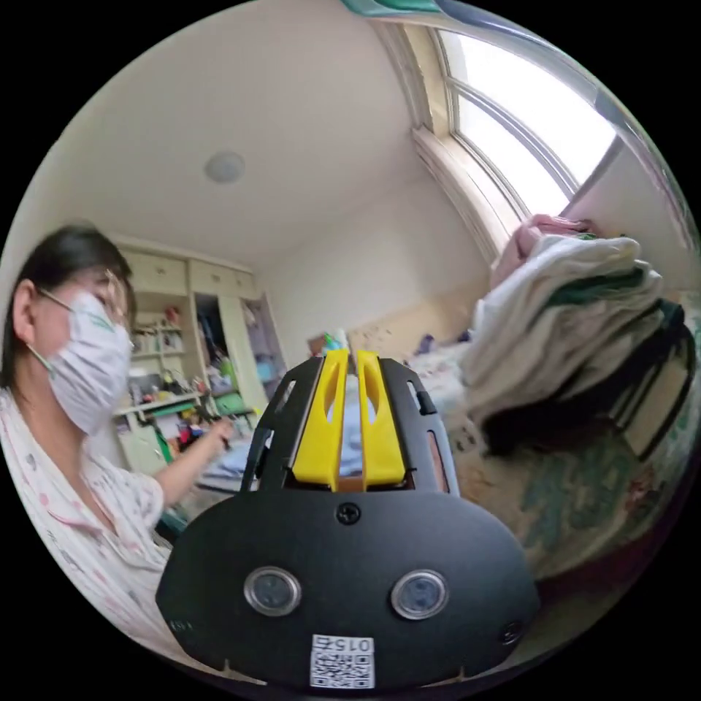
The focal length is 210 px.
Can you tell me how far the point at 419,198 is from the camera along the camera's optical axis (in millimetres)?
2655

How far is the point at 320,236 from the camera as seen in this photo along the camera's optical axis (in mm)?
3434

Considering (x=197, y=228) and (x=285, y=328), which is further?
(x=285, y=328)

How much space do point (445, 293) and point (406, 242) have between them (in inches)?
39.06

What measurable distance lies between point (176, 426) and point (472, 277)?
4.596m

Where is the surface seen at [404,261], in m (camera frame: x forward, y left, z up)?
(2.853, -0.785, 1.462)

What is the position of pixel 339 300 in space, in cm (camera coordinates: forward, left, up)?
(329.7, 20.3, 96.4)

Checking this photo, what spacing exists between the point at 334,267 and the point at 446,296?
189.1cm

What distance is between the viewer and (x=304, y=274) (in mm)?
3567

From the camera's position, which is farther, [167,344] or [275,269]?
[275,269]

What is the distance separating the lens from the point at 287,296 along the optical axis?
370.9cm

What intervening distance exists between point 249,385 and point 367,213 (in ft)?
11.589

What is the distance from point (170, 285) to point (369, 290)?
3.203m

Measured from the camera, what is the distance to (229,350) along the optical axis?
308.4 centimetres

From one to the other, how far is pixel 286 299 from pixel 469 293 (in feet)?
10.151

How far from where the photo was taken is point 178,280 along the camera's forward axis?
8.385 ft

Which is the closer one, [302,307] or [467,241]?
[467,241]

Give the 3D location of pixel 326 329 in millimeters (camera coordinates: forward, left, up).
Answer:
(3401, 425, 499)

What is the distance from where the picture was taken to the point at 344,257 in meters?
3.245

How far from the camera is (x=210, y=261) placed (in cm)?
307.7

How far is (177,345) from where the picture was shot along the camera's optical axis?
2.694 m
